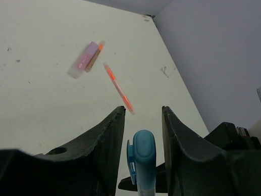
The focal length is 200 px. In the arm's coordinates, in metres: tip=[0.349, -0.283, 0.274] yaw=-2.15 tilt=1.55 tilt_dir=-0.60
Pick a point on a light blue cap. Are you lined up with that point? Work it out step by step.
Light blue cap: at (143, 148)
Spot straight below the gripper: (37, 177)
Offset right in the picture ≈ -0.010 m (measured in the arm's xy plane; from this camera angle, the point appears right of the landing spot)
Offset up in the picture ≈ -0.035 m (measured in the arm's xy plane; from this camera angle, the point appears above the landing spot)
Picture right, in the arm's axes = (cos(yaw), sin(yaw)) = (cos(-2.15), sin(-2.15)) = (-0.547, -0.837)
Picture up, in the arm's axes = (-sin(yaw), cos(yaw)) = (0.837, -0.547)
Move = offset right · picture right + offset up · picture up = -0.010 · (-0.547, -0.837) + (-0.035) · (0.837, -0.547) = (-0.024, 0.028) m
Goal = tip + move = (0.349, -0.283) + (-0.024, 0.028) = (0.325, -0.255) m
Distance to move = √((-0.024)² + 0.028²) = 0.037 m
Lined up (within 0.02 m)? 0.037 ≥ 0.02, so no
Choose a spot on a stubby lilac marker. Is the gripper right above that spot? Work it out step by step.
Stubby lilac marker: at (84, 60)
Spot straight below the gripper: (37, 177)
Offset right in the picture ≈ 0.009 m
Offset up in the picture ≈ 0.247 m
Picture right, in the arm's axes = (cos(yaw), sin(yaw)) = (cos(-2.15), sin(-2.15)) = (-0.547, -0.837)
Picture up, in the arm's axes = (-sin(yaw), cos(yaw)) = (0.837, -0.547)
Move = offset right · picture right + offset up · picture up = 0.009 · (-0.547, -0.837) + 0.247 · (0.837, -0.547) = (0.202, -0.143) m
Goal = tip + move = (0.349, -0.283) + (0.202, -0.143) = (0.551, -0.426) m
Distance to move = √(0.202² + (-0.143)²) = 0.247 m
Lined up (within 0.02 m)? 0.247 ≥ 0.02, so no
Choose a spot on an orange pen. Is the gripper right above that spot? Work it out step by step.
Orange pen: at (119, 90)
Spot straight below the gripper: (37, 177)
Offset right in the picture ≈ 0.120 m
Offset up in the picture ≈ 0.223 m
Picture right, in the arm's axes = (cos(yaw), sin(yaw)) = (cos(-2.15), sin(-2.15)) = (-0.547, -0.837)
Picture up, in the arm's axes = (-sin(yaw), cos(yaw)) = (0.837, -0.547)
Move = offset right · picture right + offset up · picture up = 0.120 · (-0.547, -0.837) + 0.223 · (0.837, -0.547) = (0.121, -0.222) m
Goal = tip + move = (0.349, -0.283) + (0.121, -0.222) = (0.470, -0.505) m
Distance to move = √(0.121² + (-0.222)²) = 0.253 m
Lined up (within 0.02 m)? 0.253 ≥ 0.02, so no
